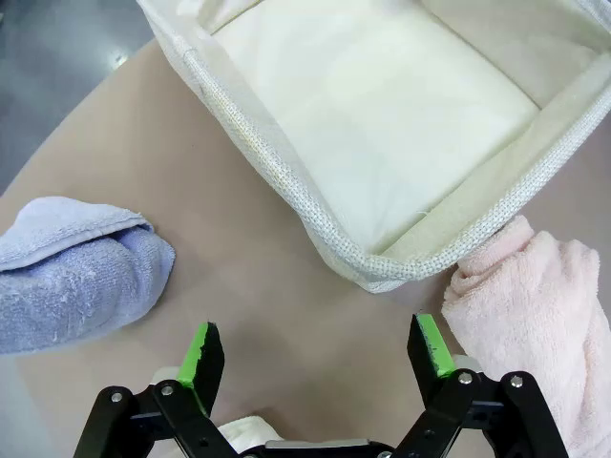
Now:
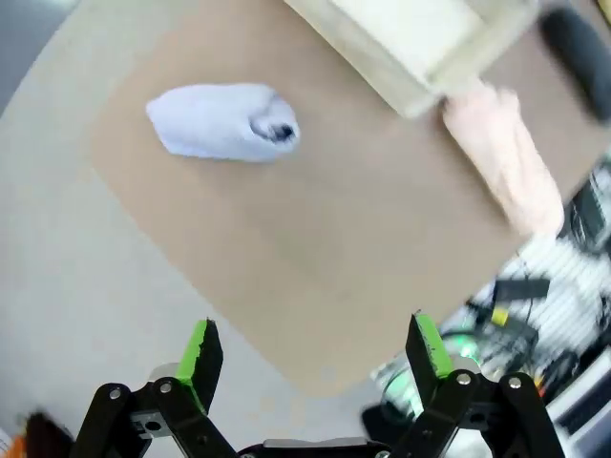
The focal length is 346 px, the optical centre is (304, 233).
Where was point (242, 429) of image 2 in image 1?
out of view
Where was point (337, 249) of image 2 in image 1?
out of view
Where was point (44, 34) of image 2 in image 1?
[70, 102]
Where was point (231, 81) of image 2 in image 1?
[108, 193]
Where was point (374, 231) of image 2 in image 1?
out of view
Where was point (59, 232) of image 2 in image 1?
hidden
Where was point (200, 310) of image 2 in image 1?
hidden
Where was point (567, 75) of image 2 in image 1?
out of view
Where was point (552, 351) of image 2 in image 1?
out of view
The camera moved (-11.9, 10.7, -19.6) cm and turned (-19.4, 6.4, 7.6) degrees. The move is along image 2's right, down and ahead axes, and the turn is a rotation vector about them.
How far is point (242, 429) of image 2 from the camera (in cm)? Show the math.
In image 1: out of view, so can't triangulate
Depth by eye ≈ 157.5 cm
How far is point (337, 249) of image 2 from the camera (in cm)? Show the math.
In image 1: out of view, so can't triangulate
Depth by eye ≈ 48.5 cm
